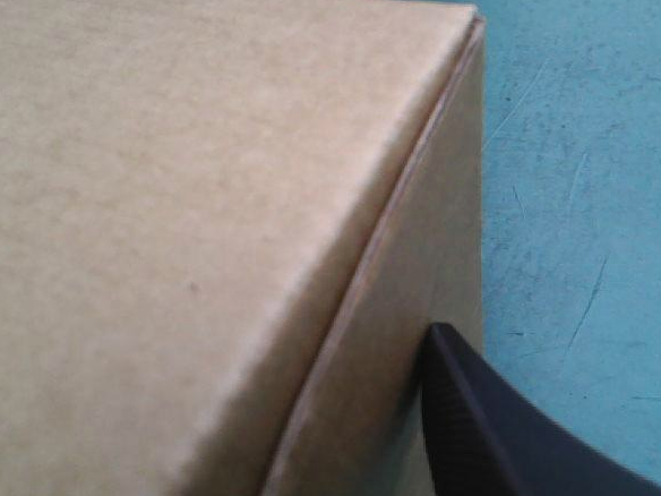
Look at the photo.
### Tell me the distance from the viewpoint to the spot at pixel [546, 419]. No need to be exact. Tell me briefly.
Close to 85 mm.

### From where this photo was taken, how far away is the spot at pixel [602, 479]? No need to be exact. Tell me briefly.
The depth is 68 mm.

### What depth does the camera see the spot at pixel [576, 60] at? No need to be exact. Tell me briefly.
271 mm or so.

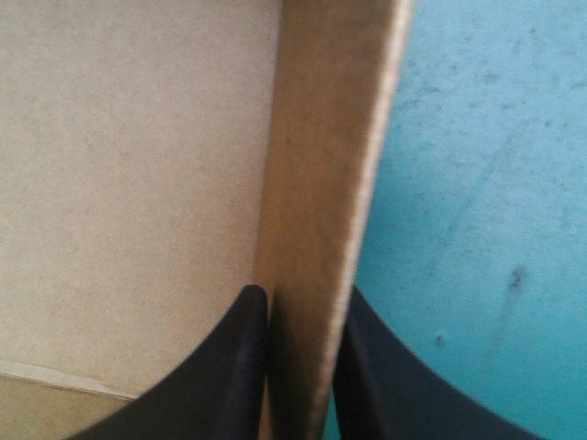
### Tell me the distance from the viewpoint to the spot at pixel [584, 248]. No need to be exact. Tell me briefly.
Close to 167 mm.

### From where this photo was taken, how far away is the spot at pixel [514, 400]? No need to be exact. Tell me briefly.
The depth is 182 mm.

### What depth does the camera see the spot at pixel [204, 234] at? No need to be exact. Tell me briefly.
177 mm or so.

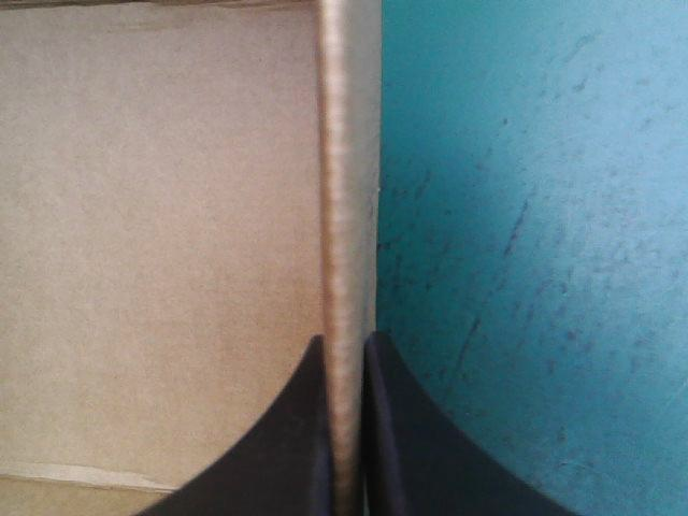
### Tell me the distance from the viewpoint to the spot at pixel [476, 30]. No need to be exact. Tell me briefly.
Close to 254 mm.

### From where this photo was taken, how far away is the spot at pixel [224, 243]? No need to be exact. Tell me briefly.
The depth is 179 mm.

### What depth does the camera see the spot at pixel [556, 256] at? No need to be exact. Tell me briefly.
223 mm or so.

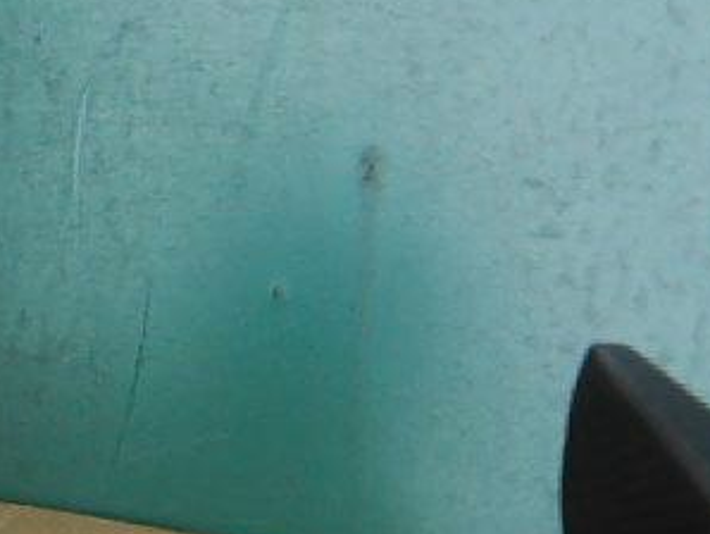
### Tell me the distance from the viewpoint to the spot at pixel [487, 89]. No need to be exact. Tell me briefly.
Close to 285 mm.

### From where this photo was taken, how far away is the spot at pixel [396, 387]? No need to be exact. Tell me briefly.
The depth is 288 mm.

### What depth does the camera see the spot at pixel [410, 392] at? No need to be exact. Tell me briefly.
289 mm or so.

